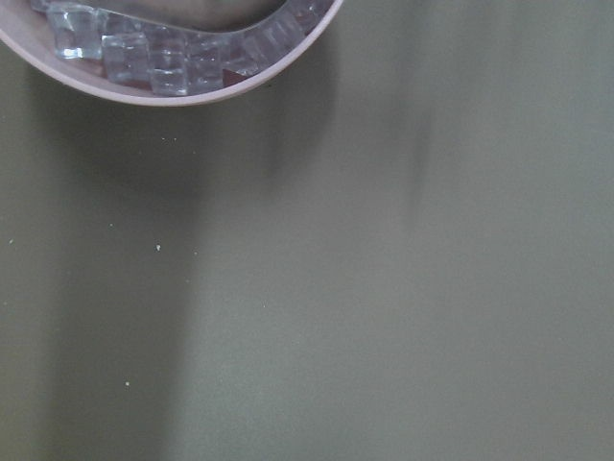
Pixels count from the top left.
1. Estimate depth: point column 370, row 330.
approximately 32.0 centimeters
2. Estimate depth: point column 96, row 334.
approximately 30.9 centimeters
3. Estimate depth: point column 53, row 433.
approximately 31.2 centimeters
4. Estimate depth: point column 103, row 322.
approximately 30.9 centimeters
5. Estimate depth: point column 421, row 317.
approximately 32.2 centimeters
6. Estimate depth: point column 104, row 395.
approximately 31.3 centimeters
